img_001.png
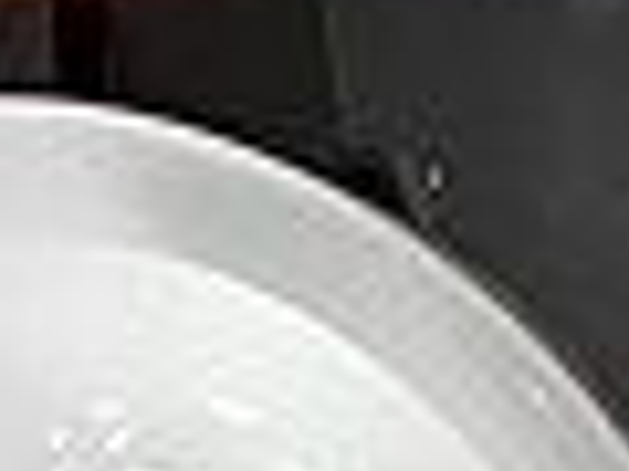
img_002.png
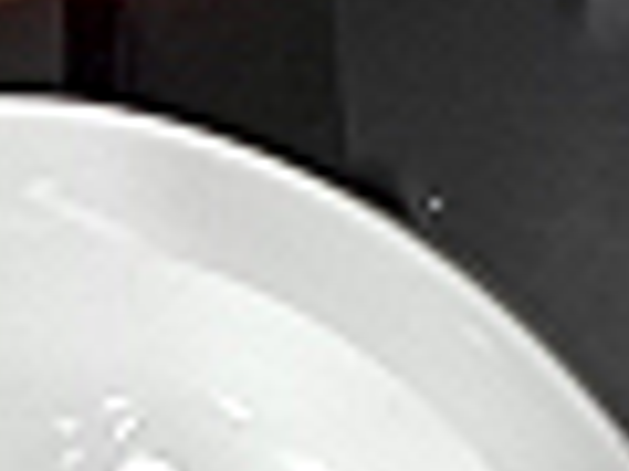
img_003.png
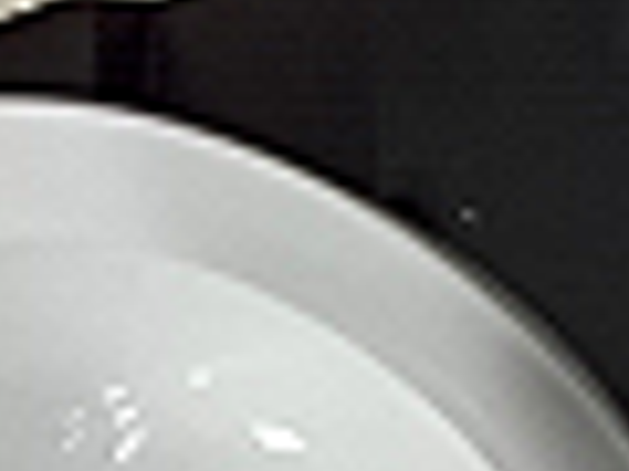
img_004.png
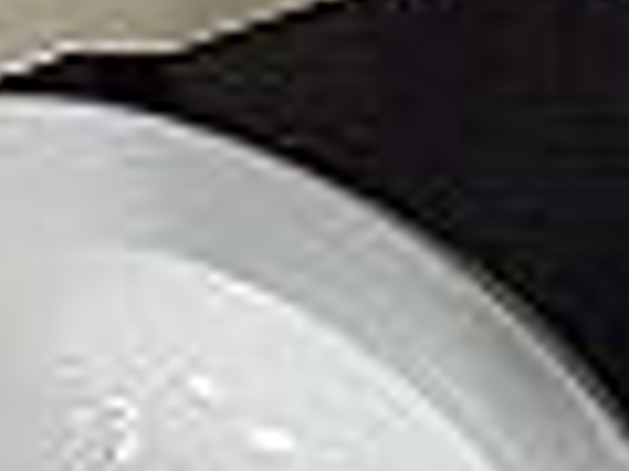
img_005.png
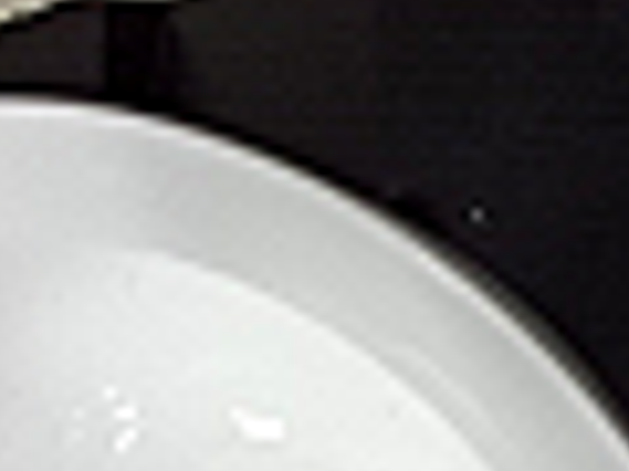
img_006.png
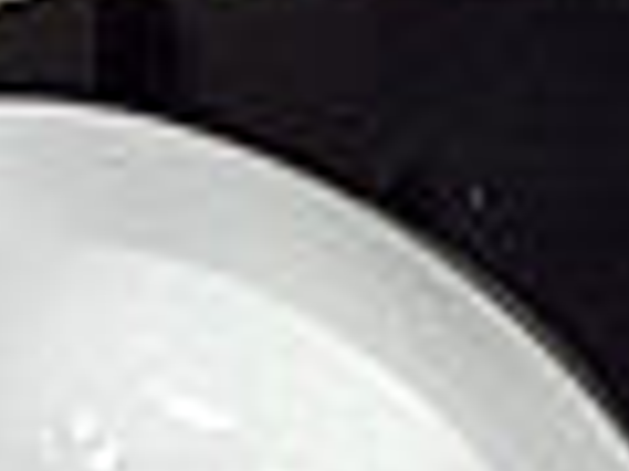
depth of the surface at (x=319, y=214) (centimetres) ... 13.8
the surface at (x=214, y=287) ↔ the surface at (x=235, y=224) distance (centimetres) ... 1.3
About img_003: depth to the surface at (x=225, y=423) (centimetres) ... 16.2
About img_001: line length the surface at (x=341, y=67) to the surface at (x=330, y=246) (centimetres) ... 38.6
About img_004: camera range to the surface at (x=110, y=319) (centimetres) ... 17.9
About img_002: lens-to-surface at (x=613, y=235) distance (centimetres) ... 42.1
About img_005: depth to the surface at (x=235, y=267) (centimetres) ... 15.8
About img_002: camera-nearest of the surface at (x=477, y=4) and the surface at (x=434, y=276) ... surface at (x=434, y=276)
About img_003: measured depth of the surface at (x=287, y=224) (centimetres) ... 14.4
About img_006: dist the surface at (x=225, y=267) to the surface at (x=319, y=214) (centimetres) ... 2.0
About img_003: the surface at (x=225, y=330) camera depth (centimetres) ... 15.5
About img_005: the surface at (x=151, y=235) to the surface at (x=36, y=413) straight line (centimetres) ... 4.1
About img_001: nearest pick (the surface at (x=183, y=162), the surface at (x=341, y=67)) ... surface at (x=183, y=162)
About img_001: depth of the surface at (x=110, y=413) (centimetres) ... 16.7
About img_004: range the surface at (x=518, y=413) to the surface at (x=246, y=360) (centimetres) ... 5.1
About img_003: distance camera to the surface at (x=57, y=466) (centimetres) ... 17.3
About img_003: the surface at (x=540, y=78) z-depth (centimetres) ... 40.6
